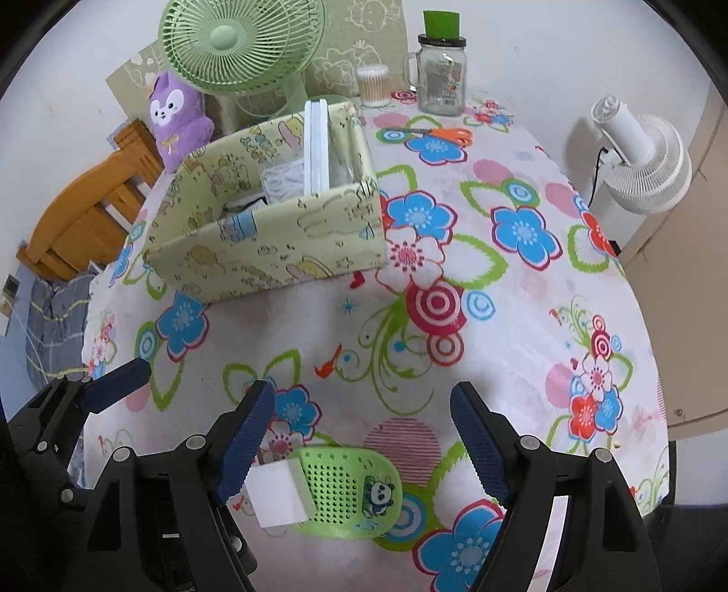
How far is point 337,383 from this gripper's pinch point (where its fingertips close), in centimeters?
8.6

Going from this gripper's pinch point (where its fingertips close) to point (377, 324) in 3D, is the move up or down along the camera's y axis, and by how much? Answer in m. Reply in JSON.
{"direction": "up", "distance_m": 0.026}

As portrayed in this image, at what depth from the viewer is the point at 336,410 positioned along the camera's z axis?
20.3cm

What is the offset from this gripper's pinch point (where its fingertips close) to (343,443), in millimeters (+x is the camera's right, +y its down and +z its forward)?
(-15, 60, 62)

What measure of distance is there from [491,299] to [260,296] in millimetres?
210

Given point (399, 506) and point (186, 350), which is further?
point (186, 350)

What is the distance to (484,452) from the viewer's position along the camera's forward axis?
0.08 meters

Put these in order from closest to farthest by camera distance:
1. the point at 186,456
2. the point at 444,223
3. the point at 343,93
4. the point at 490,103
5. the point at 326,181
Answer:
the point at 186,456, the point at 326,181, the point at 444,223, the point at 490,103, the point at 343,93

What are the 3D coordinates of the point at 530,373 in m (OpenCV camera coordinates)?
(0.134, 0.049, 0.190)

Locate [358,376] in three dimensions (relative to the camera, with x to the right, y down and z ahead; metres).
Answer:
(-0.003, 0.050, 0.212)

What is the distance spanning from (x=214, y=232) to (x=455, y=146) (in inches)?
12.57

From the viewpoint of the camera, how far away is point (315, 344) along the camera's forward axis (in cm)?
22.7

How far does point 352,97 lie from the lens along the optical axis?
43.5 cm

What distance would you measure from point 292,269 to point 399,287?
0.299 ft

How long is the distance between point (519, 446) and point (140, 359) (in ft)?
0.67

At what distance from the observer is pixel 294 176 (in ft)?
0.83

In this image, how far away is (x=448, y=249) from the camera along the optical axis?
24.8cm

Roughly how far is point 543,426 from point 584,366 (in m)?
0.07

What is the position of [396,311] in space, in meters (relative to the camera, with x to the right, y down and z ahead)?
(0.029, 0.000, 0.229)

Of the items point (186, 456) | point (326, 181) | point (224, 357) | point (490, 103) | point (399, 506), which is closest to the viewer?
point (186, 456)

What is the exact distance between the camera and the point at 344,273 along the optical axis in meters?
0.24

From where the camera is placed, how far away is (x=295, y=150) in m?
0.26

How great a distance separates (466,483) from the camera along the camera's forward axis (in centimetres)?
16.5

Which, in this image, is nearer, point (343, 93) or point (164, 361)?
point (164, 361)

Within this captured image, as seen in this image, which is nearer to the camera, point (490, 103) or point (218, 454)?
point (218, 454)

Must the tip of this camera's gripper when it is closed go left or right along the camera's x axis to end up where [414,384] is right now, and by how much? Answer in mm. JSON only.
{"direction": "right", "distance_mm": 38}

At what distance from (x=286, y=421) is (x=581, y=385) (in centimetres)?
24.5
